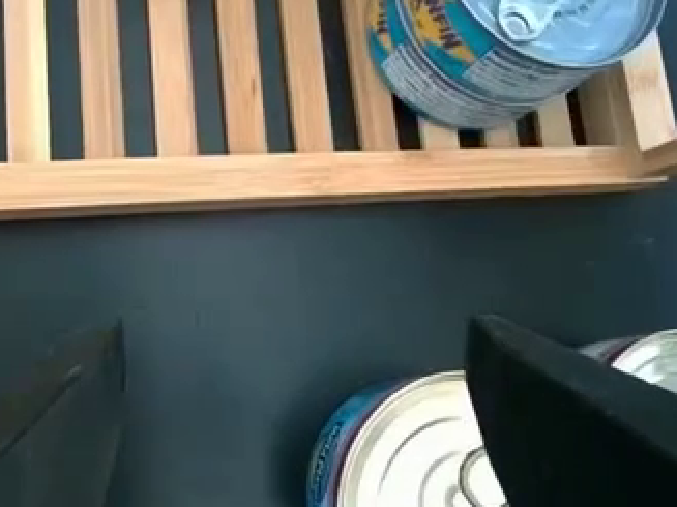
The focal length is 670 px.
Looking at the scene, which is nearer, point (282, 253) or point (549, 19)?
point (549, 19)

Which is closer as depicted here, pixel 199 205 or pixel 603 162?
pixel 199 205

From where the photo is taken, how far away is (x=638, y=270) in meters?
0.32

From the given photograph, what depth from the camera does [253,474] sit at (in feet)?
0.81

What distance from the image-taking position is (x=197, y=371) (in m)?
0.25

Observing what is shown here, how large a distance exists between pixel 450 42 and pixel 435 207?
0.08 m

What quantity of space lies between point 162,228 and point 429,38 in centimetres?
11.9

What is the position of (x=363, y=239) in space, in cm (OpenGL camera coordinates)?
(0.9, 0.6, -27.8)

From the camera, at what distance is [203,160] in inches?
9.53

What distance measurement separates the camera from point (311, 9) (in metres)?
0.28

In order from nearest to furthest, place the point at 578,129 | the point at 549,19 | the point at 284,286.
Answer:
the point at 549,19 → the point at 284,286 → the point at 578,129

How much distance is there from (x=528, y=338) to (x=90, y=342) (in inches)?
2.37

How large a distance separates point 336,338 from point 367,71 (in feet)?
0.37

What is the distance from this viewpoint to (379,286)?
27.7cm

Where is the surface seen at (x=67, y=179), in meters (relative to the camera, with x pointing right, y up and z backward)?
(-0.095, 0.026, -0.225)

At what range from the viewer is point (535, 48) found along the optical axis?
0.22 metres

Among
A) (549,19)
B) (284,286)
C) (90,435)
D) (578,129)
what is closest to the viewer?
(90,435)

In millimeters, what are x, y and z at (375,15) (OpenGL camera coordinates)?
(14, 95, -271)

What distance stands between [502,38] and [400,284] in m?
0.10

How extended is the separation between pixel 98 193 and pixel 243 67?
0.270 feet

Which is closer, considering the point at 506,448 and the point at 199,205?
the point at 506,448

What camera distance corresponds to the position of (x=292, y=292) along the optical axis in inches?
10.40

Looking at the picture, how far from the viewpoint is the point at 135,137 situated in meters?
0.25
